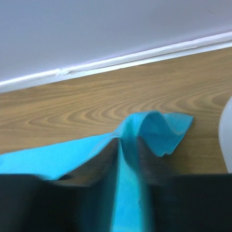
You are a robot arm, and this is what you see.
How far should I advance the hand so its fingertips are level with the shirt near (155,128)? The shirt near (155,128) is 1.1 inches ahead.
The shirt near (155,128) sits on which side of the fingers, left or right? right
